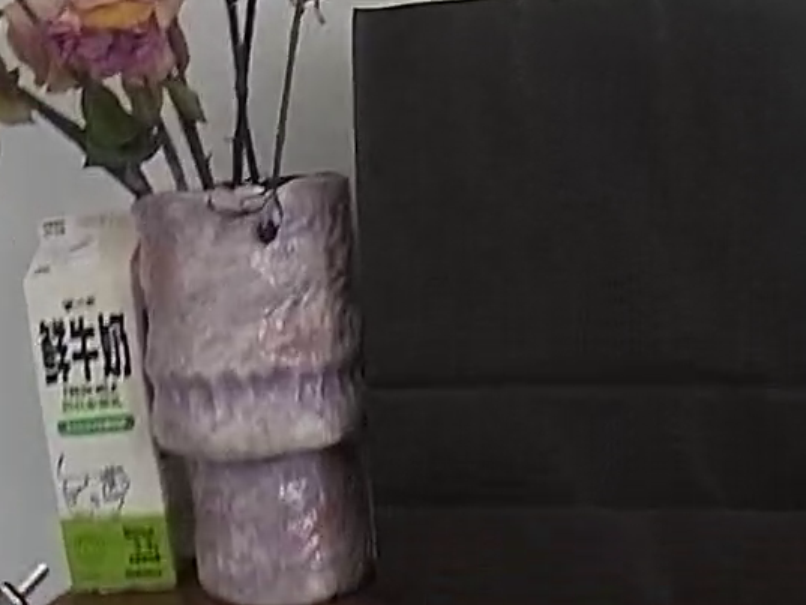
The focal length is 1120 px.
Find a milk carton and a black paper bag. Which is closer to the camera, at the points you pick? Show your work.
Milk carton: pixel (83, 288), depth ≈ 64.0 cm
Black paper bag: pixel (608, 194), depth ≈ 53.9 cm
Compare the depths: 53.9 < 64.0
Answer: black paper bag
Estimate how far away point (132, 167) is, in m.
0.60
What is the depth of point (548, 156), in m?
0.55
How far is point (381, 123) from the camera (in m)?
0.56
